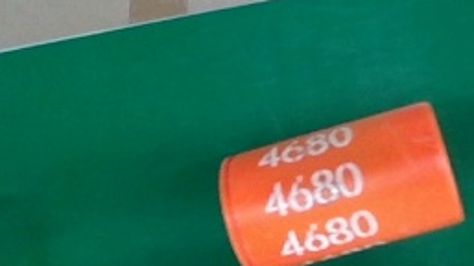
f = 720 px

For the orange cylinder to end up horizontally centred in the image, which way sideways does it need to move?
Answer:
Left
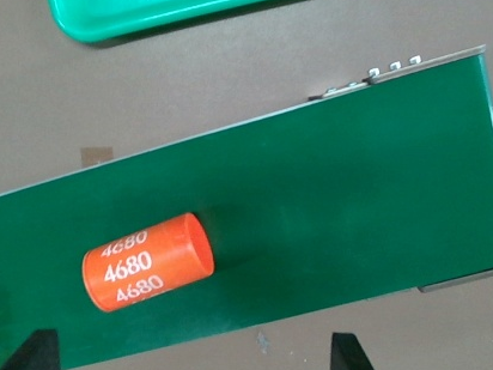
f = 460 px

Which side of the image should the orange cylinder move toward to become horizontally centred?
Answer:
Right
